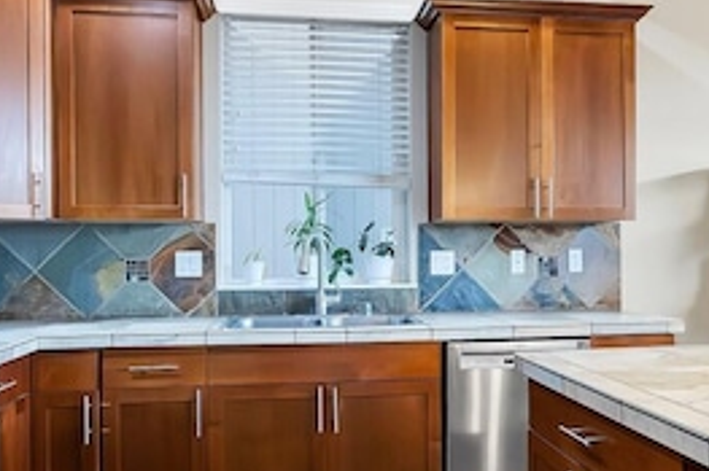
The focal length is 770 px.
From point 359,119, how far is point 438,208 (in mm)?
631

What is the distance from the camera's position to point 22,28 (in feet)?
10.2

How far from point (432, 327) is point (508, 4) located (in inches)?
57.6

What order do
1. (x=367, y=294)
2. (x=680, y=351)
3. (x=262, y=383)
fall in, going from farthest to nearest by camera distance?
(x=367, y=294), (x=262, y=383), (x=680, y=351)

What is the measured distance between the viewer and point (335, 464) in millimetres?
2990

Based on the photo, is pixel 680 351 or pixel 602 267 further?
pixel 602 267

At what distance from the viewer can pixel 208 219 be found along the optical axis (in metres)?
3.63

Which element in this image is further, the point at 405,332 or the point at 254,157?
the point at 254,157

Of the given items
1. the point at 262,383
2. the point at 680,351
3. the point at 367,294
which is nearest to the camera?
the point at 680,351

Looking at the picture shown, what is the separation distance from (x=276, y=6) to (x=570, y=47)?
1.37 m

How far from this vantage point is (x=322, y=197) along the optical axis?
3.76 meters

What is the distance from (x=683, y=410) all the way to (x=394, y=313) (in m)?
2.37

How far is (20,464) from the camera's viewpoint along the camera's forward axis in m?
2.77

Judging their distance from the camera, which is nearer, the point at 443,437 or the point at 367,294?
the point at 443,437

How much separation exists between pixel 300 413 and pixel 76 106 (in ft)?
5.04

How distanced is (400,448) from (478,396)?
37 centimetres

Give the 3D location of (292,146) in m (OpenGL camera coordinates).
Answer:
(-0.28, 0.42, -3.75)

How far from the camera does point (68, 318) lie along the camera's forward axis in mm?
3503

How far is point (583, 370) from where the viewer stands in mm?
1811

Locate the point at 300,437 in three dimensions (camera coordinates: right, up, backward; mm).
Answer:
(-194, -785, -2987)

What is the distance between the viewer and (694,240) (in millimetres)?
3870

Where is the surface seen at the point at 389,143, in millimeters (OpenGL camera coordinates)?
(189, 443, -3772)

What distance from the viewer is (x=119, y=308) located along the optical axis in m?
3.57
